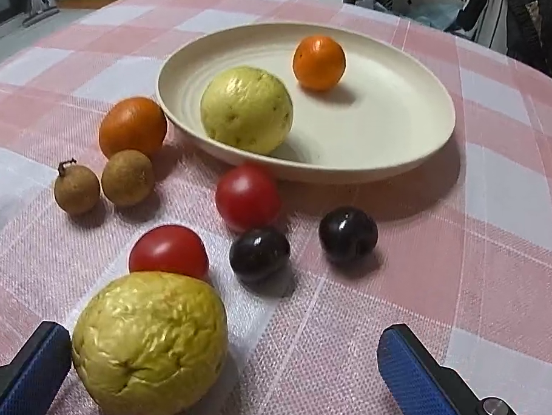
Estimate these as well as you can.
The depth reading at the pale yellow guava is 170mm.
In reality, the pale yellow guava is 48mm wide.
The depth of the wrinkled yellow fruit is 94mm.
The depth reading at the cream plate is 229mm.
